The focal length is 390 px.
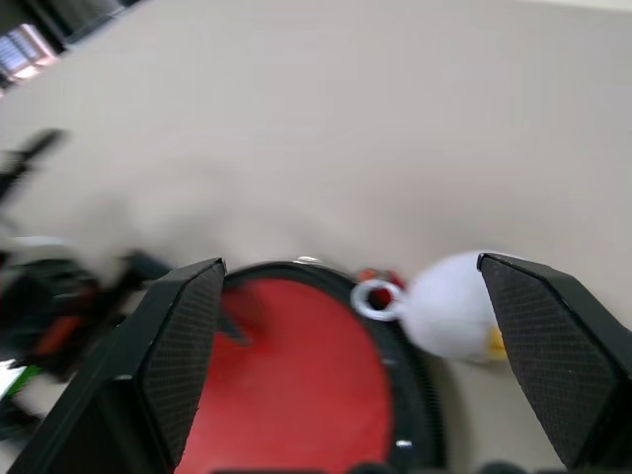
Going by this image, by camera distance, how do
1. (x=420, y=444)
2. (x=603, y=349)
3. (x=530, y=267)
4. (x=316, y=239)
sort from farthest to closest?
(x=316, y=239)
(x=420, y=444)
(x=530, y=267)
(x=603, y=349)

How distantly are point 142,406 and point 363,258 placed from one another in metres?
0.192

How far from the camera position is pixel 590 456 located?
6.5cm

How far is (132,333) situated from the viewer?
0.215ft

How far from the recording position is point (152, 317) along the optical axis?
0.069 metres

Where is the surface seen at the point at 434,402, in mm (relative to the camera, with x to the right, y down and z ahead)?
(55, 74, 173)

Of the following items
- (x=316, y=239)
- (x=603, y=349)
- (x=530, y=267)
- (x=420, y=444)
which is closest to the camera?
(x=603, y=349)

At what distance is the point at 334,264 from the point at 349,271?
1.1 centimetres

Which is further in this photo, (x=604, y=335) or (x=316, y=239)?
(x=316, y=239)

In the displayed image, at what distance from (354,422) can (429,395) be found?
36 mm

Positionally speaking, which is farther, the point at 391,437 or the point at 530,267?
the point at 391,437

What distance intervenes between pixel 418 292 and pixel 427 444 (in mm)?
64

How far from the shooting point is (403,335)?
7.57 inches

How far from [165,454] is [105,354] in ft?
0.068

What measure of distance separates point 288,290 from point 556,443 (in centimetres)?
16.6

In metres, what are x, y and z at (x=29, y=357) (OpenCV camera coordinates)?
(-0.132, 0.057, 0.181)

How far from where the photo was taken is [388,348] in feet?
0.624

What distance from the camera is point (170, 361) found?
0.067m

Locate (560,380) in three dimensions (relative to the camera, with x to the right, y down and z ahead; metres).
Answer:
(0.046, 0.027, 0.071)

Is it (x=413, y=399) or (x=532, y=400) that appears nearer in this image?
(x=532, y=400)

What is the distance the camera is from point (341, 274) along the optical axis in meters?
0.224

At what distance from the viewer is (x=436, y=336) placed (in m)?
0.171

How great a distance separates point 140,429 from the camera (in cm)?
6.2
